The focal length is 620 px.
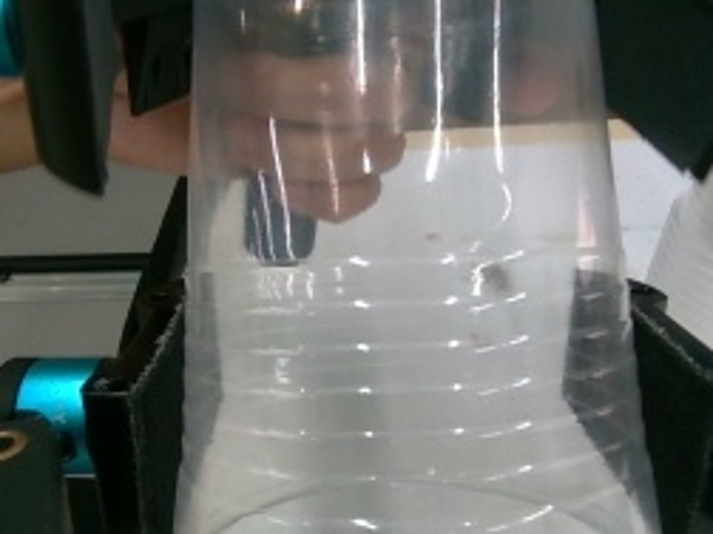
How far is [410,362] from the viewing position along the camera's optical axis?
0.238 ft

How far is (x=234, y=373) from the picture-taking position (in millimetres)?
75

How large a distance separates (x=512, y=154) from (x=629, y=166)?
44.9 cm

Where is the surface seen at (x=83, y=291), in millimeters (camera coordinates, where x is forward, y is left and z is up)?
(1468, 666, -60)

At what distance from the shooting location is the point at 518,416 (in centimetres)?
7.3

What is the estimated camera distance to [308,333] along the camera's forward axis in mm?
74

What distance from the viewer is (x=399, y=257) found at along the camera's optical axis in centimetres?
7.5

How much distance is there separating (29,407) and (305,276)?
1.38 inches

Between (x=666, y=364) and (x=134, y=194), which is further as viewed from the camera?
(x=134, y=194)

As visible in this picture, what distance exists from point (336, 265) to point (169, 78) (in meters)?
0.07

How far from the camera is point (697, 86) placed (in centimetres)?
10.5

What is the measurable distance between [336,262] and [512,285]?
22 millimetres

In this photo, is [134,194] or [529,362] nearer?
[529,362]

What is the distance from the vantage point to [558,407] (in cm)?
7.5

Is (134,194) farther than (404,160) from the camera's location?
Yes

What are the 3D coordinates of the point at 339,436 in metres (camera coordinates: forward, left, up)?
(0.071, 0.002, -0.020)

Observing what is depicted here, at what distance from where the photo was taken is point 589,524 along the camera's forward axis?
0.07 m

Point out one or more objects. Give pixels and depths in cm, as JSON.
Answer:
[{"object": "cup", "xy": [410, 302], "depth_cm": 7.4}]
